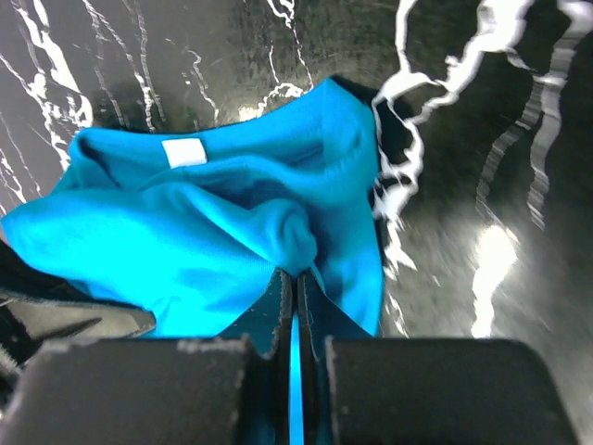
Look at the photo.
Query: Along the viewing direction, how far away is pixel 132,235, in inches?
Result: Approximately 6.9 inches.
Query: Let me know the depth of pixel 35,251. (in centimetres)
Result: Maybe 20.6 centimetres.
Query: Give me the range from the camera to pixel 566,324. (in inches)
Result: Around 5.5 inches.
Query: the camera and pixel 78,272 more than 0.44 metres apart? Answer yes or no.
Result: No
